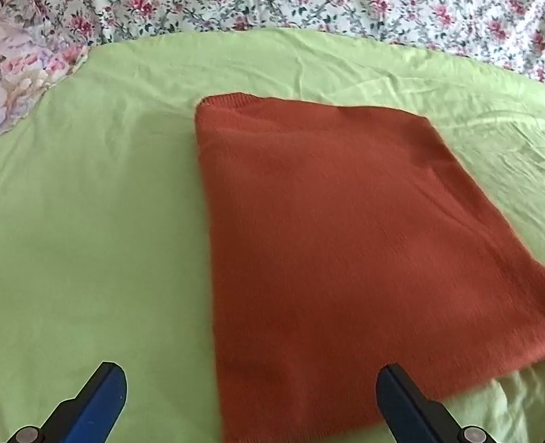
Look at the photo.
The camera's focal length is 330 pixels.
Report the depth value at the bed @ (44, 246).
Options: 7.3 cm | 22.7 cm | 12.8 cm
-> 22.7 cm
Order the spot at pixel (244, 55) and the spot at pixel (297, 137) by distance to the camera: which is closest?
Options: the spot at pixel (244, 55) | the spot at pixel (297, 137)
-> the spot at pixel (297, 137)
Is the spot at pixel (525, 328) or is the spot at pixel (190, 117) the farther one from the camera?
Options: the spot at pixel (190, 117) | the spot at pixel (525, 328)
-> the spot at pixel (190, 117)
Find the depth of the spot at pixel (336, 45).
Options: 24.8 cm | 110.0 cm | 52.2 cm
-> 52.2 cm
